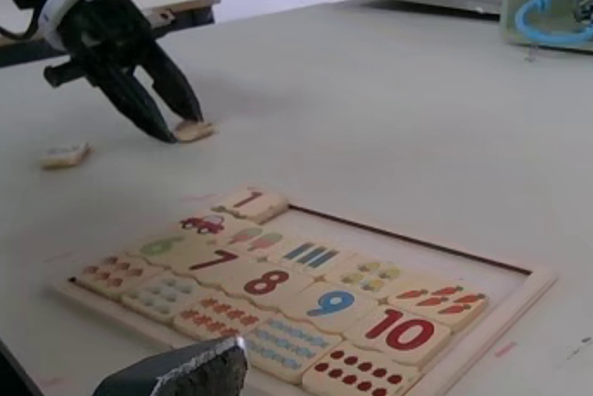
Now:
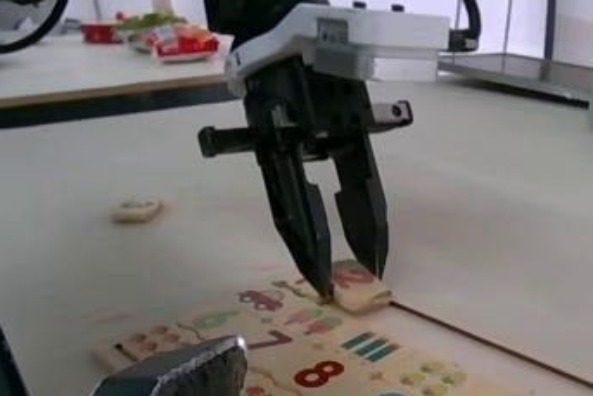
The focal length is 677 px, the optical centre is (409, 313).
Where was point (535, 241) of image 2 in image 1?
[456, 149]
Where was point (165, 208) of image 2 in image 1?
[92, 150]
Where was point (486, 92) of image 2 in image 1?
[400, 12]
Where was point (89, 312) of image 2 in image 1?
[36, 252]
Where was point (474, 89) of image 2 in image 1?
[387, 10]
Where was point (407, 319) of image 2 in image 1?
[342, 228]
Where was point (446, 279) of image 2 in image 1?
[376, 190]
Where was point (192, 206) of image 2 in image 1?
[120, 146]
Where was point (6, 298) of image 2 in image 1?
out of view
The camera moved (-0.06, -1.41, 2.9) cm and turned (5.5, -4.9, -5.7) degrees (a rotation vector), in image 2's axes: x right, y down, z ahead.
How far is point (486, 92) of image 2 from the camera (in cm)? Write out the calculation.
In image 1: (400, 12)
Lens distortion: small
Corrected for the turn = (400, 12) rotated by (-5.5, 4.9, 5.7) degrees = (483, 89)
Disparity in x = 483 − 486 = -3 px, too small to triangulate
Estimated depth ≈ 82.6 cm
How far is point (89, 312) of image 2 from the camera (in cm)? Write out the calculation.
In image 1: (36, 252)
Lens distortion: small
Corrected for the turn = (36, 252) rotated by (-5.5, 4.9, 5.7) degrees = (114, 286)
Disparity in y = 286 − 312 = -26 px
Pixels from centre = 286 − 313 = -27 px
Depth = (focal length × move down − pixels from centre × move ahead) / disparity = (677 × (-1.41) − (-27) × 2.9) / (-26) = (-954.57 − (-78.3)) / (-26) = -876.27 / (-26) = 33.7 cm
